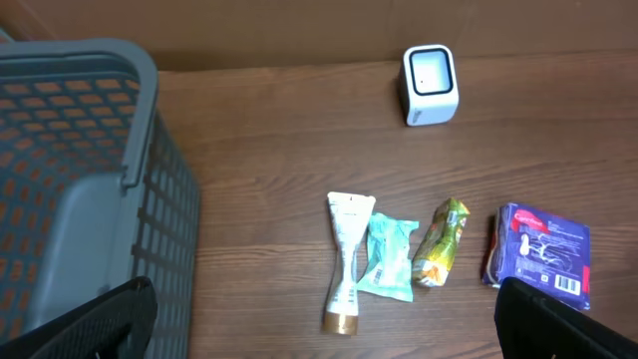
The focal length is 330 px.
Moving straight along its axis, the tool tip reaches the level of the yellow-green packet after 29.5 centimeters.
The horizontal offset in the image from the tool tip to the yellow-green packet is 16.1 centimeters right.
